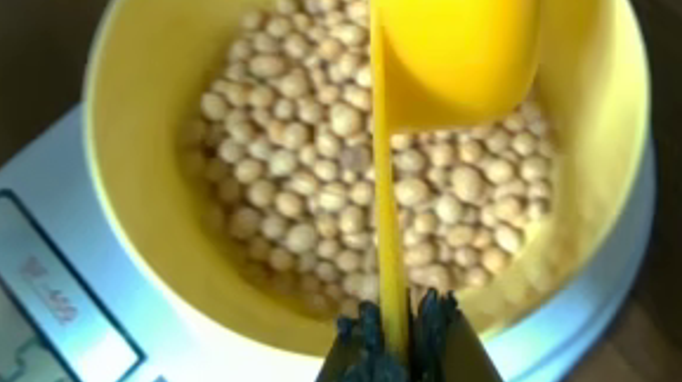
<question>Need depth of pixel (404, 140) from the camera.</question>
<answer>19.4 cm</answer>
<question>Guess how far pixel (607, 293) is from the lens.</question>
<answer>19.4 cm</answer>
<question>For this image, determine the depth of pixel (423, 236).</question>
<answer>18.7 cm</answer>
